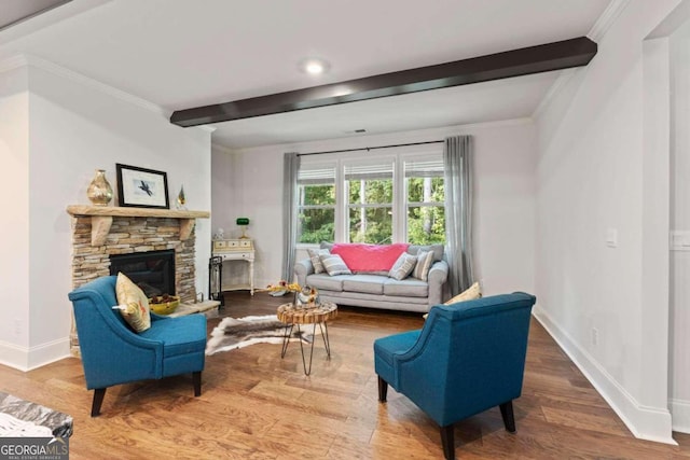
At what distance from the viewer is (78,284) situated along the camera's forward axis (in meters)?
3.02

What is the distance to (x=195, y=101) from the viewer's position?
3732 mm

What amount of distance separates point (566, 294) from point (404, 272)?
185cm

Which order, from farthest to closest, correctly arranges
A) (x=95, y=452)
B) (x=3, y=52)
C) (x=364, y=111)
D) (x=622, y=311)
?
(x=364, y=111)
(x=3, y=52)
(x=622, y=311)
(x=95, y=452)

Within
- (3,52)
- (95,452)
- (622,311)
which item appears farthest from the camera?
(3,52)

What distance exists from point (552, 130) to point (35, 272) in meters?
5.27

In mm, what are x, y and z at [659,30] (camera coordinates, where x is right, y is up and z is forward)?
(1736, 1102, 1754)

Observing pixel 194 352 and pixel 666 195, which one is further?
pixel 194 352

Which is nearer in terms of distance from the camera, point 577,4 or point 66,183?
point 577,4

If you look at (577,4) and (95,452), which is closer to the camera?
(95,452)

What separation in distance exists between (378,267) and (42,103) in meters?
4.09

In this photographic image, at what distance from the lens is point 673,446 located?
1.74 meters

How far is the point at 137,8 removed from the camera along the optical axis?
210 centimetres

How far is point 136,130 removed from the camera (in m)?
3.65

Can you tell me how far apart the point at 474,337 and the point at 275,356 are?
6.48 ft

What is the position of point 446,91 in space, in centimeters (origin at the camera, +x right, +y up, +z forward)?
(111, 151, 346)

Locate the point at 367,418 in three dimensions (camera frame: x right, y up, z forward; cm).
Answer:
(14, -119, 201)

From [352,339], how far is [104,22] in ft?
11.1

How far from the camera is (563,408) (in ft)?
6.86

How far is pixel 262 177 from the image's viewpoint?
6004mm

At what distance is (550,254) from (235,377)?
138 inches

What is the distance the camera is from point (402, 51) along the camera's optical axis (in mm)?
2650

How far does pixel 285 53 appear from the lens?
267 centimetres
